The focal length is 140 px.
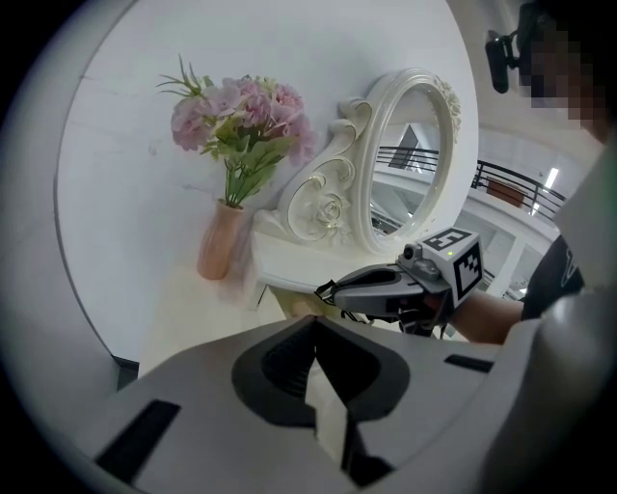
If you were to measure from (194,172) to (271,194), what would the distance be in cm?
14.5

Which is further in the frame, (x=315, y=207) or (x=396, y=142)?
(x=396, y=142)

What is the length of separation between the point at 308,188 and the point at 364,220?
174mm

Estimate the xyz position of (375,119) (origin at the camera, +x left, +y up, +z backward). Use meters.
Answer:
(-0.132, 0.259, -0.224)

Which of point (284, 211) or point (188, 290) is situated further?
point (284, 211)

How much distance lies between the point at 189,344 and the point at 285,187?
289mm

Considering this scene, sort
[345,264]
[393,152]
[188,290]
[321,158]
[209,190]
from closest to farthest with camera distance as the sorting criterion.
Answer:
[188,290], [209,190], [321,158], [345,264], [393,152]

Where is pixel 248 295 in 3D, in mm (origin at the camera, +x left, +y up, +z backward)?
(97, -77, -213)

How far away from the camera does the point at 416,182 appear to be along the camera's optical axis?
304.1cm

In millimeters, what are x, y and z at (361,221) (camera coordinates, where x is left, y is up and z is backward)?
(-126, 64, -347)

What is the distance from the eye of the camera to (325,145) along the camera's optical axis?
0.863 ft

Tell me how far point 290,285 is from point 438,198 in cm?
70.3

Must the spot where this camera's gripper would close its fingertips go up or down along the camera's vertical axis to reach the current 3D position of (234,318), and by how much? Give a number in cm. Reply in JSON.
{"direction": "down", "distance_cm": 5.2}

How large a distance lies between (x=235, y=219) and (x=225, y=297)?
0.13 m

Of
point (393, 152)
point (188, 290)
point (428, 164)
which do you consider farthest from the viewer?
point (393, 152)

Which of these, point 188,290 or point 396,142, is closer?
point 188,290

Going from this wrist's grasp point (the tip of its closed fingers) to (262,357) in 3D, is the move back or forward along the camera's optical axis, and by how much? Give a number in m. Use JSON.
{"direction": "back", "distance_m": 0.056}

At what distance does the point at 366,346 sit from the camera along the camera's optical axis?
0.195 feet

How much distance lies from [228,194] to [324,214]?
0.17m

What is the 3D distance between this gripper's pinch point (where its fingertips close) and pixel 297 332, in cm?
3.3

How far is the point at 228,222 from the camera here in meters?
0.20

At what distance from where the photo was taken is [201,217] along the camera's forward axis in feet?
0.76

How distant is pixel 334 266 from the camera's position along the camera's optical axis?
31.0 cm

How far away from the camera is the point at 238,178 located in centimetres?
16.1

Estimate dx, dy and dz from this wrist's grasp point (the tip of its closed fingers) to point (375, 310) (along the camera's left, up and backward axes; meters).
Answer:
(-0.067, -0.019, -0.041)

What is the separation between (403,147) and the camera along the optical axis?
11.618ft

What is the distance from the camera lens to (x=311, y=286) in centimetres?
19.5
